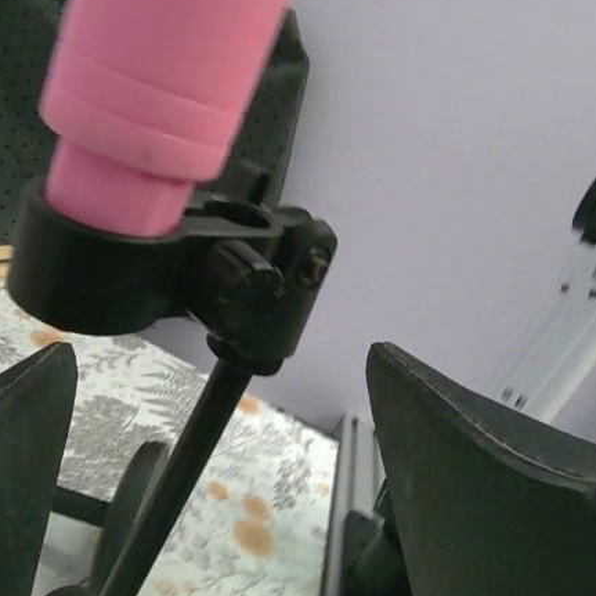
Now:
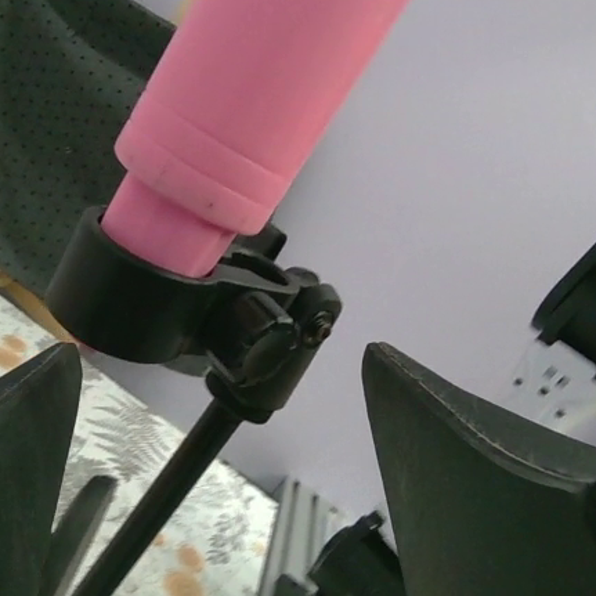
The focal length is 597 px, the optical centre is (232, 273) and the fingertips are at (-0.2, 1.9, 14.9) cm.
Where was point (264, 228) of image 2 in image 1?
[228, 169]
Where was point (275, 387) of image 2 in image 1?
[278, 336]
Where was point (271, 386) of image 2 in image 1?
[272, 335]
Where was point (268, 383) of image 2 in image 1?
[266, 334]
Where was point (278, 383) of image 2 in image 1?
[280, 331]
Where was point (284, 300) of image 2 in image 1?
[265, 245]
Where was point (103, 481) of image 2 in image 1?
[153, 447]
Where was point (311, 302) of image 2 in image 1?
[301, 241]
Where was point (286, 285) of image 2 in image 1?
[268, 228]
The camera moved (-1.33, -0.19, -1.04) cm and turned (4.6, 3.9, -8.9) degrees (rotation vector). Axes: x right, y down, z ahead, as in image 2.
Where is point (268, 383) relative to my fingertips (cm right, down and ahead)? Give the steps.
Same point in image 1: (266, 334)
Lens distortion: small
With the camera's turn undone = (266, 334) rotated by (-4.6, -3.9, 8.9) degrees = (212, 384)
Shift in x = 212 - 268 = -56 px
Pixels from centre = 212 - 232 = -20 px
Depth = (focal length * move right - pixels from centre * move ahead) / shift = (597 * (-1.33) - (-20) * (-1.04)) / (-56) = (-794.01 - 20.8) / (-56) = -814.81 / (-56) = 14.6 cm
Right of the camera = (x - centre x) * depth / focal length = (268 - 232) * 14.6 / 597 = 0.9 cm
Down from the camera = (y - centre y) * depth / focal length = (383 - 273) * 14.6 / 597 = 2.7 cm
Offset = (right, down, depth) - fingertips = (0.9, 2.7, 14.6) - (-0.2, 1.9, 14.9) = (1.1, 0.8, -0.3) cm
Would the fingertips close on that exact spot? yes
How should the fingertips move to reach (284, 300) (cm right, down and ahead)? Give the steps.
Same point in image 1: (265, 245)
Lens distortion: small
With the camera's turn undone = (265, 245) rotated by (-4.6, -3.9, 8.9) degrees = (225, 295)
Shift in x = 225 - 284 = -59 px
Pixels from centre = 225 - 232 = -7 px
Depth = (focal length * move right - pixels from centre * move ahead) / shift = (597 * (-1.33) - (-7) * (-1.04)) / (-59) = (-794.01 - 7.28) / (-59) = -801.29 / (-59) = 13.6 cm
Right of the camera = (x - centre x) * depth / focal length = (284 - 232) * 13.6 / 597 = 1.2 cm
Down from the camera = (y - centre y) * depth / focal length = (300 - 273) * 13.6 / 597 = 0.6 cm
Offset = (right, down, depth) - fingertips = (1.2, 0.6, 13.6) - (-0.2, 1.9, 14.9) = (1.4, -1.3, -1.3) cm
Would the fingertips close on that exact spot? no
